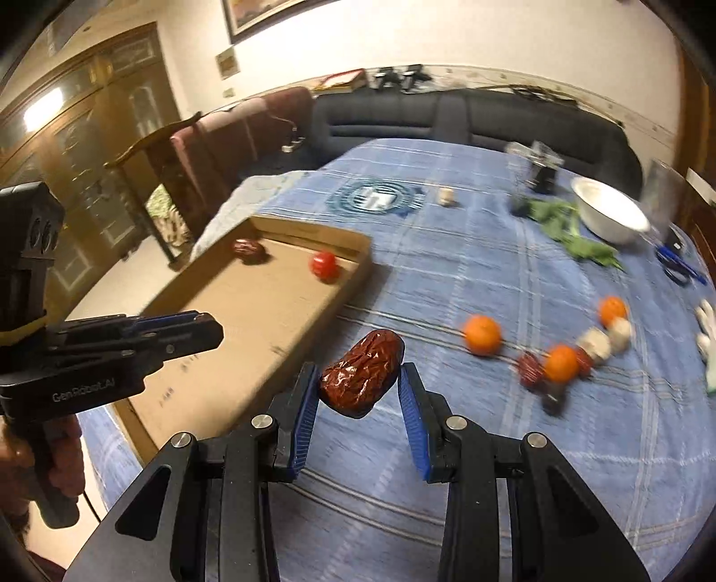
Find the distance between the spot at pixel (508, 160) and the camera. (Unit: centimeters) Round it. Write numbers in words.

Forty-seven centimetres.

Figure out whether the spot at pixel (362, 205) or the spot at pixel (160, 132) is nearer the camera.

The spot at pixel (362, 205).

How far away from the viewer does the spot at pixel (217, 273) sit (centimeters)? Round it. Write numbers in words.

Thirty-three centimetres.

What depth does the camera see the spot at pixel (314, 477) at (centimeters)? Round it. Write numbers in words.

Sixteen centimetres.

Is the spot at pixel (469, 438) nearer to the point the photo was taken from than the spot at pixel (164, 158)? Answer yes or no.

Yes.

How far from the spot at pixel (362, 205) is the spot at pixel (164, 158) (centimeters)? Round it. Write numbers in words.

Ninety-one centimetres.

